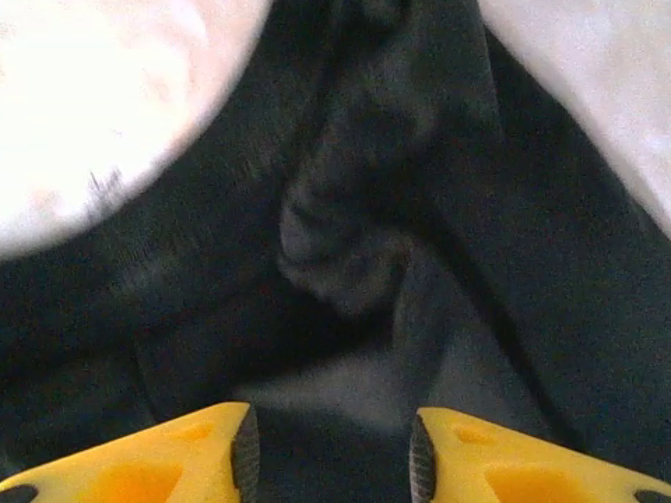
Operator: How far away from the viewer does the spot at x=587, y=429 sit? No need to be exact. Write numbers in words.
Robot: Nineteen centimetres.
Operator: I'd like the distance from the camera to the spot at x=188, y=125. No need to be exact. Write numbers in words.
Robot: Sixteen centimetres.
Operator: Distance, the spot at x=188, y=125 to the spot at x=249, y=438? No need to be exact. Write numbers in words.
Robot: Eleven centimetres.
